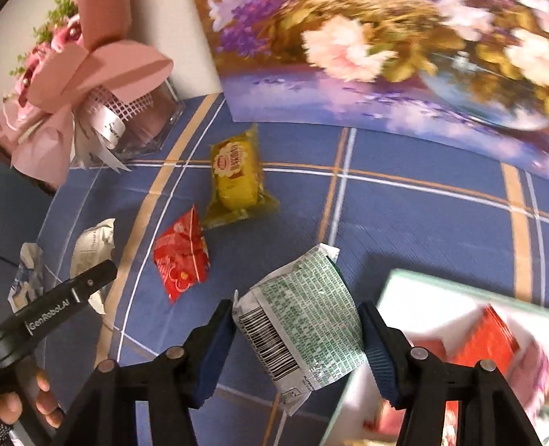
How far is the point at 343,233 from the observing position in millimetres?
216

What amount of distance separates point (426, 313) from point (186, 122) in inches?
16.00

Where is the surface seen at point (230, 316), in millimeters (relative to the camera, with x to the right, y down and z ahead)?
(-20, 40, 100)

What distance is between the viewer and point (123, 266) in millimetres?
271

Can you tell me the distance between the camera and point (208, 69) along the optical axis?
338 millimetres

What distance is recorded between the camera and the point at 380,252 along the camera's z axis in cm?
20.0

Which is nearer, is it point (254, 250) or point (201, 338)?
point (201, 338)

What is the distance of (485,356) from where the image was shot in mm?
117

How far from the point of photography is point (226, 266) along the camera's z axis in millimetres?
233

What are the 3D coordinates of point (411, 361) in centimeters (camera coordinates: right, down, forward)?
(4.3, 4.4, 6.0)

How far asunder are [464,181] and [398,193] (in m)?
0.083

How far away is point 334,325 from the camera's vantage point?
98 millimetres

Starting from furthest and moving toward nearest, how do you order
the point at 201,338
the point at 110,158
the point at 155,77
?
the point at 110,158 > the point at 155,77 > the point at 201,338

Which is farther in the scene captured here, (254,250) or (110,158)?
(110,158)

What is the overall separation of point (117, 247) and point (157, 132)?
187mm

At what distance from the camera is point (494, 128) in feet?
0.574

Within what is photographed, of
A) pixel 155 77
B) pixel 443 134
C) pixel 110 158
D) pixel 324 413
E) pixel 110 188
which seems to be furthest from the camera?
pixel 110 188

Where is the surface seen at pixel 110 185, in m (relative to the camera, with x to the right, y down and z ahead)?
(-0.283, -0.068, 0.355)

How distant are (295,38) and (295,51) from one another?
16 millimetres

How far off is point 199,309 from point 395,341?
194 mm

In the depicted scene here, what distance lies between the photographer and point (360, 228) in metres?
0.214

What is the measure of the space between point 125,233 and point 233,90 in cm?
23.4
